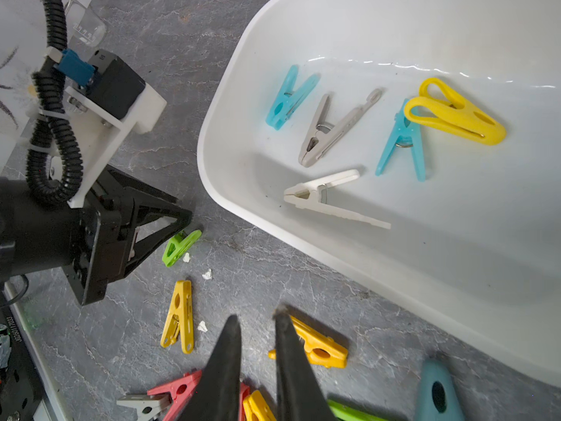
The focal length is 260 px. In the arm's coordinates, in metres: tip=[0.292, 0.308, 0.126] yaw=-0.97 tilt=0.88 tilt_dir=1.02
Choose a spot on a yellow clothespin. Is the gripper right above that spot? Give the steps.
Yellow clothespin: at (317, 349)
Where the gripper would land: (322, 304)
Gap right in the image ≈ -0.004 m
Gap up in the image ≈ -0.027 m
Image right, in the arm's axes = (cos(yaw), sin(yaw)) = (cos(-0.97), sin(-0.97)) = (0.565, -0.825)
Image up, in the arm's axes = (-sin(yaw), cos(yaw)) = (0.825, 0.565)
Move = gap right · image right + gap up · image up = -0.004 · (0.565, -0.825) + (-0.027) · (0.825, 0.565) = (-0.025, -0.012) m
Target = tip + move = (0.292, 0.308) + (-0.025, -0.012) = (0.267, 0.296) m
Distance to move = √((-0.025)² + (-0.012)²) = 0.028 m
Lined up (within 0.02 m)? 0.028 ≥ 0.02, so no
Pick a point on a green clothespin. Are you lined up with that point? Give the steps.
Green clothespin: at (181, 246)
Where the gripper would land: (322, 304)
Gap right in the image ≈ -0.127 m
Gap up in the image ≈ 0.042 m
Image right, in the arm's axes = (cos(yaw), sin(yaw)) = (cos(-0.97), sin(-0.97)) = (0.565, -0.825)
Image up, in the arm's axes = (-sin(yaw), cos(yaw)) = (0.825, 0.565)
Move = gap right · image right + gap up · image up = -0.127 · (0.565, -0.825) + 0.042 · (0.825, 0.565) = (-0.037, 0.129) m
Target = tip + move = (0.292, 0.308) + (-0.037, 0.129) = (0.255, 0.437) m
Distance to move = √((-0.037)² + 0.129²) = 0.134 m
Lined up (within 0.02 m)? 0.134 ≥ 0.02, so no
